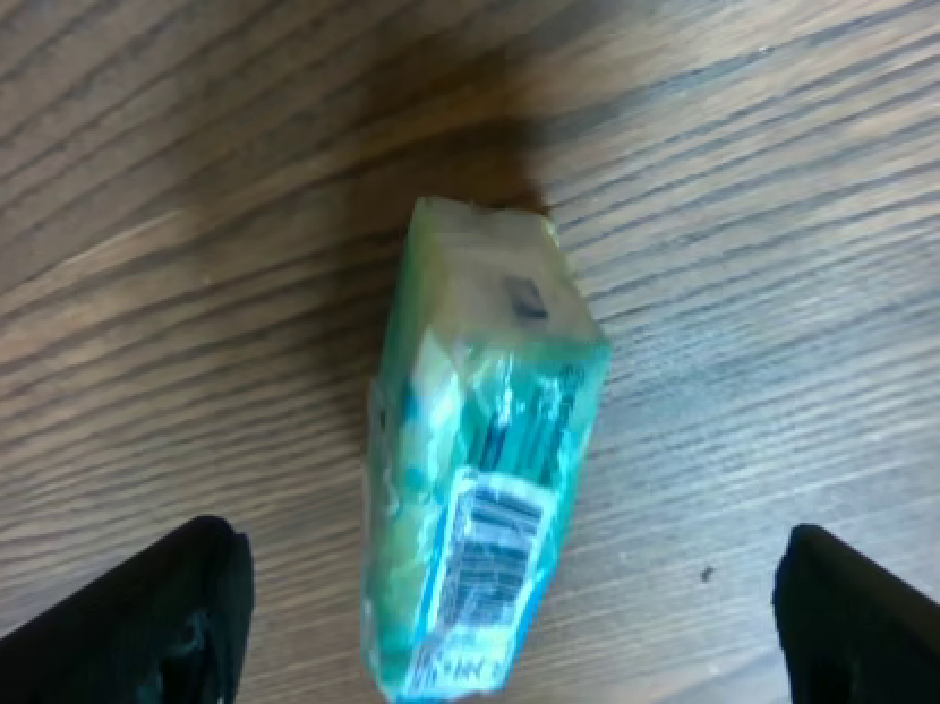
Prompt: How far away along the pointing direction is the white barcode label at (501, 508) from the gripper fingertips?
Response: 1.0 centimeters.

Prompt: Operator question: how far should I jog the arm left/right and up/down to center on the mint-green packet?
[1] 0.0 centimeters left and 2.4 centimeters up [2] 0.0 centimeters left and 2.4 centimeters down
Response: 1

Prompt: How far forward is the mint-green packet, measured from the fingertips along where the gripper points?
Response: 1.2 centimeters.

